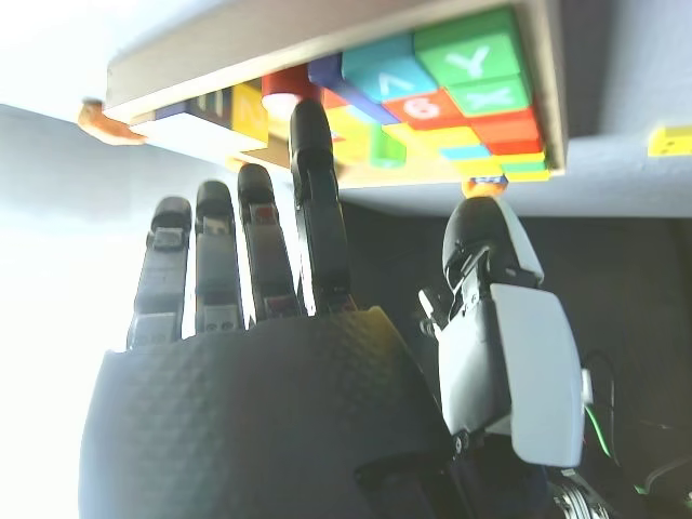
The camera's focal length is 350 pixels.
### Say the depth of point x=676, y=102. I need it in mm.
222

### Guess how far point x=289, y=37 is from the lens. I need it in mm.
132

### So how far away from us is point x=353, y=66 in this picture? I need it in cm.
13.2

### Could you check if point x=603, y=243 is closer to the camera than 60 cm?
No.

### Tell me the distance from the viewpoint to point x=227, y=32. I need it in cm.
14.9

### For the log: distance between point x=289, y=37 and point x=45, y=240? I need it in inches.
15.5

